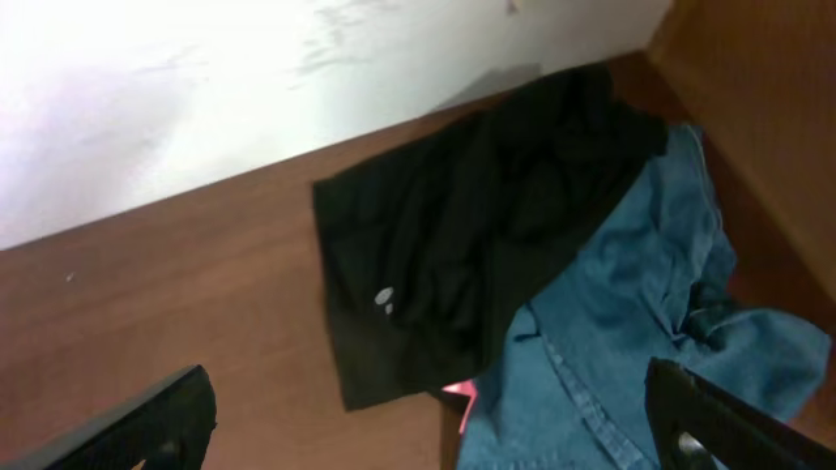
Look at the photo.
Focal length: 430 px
How far are the tips of the gripper jaws from the black garment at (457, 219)? I need it in inches.
12 inches

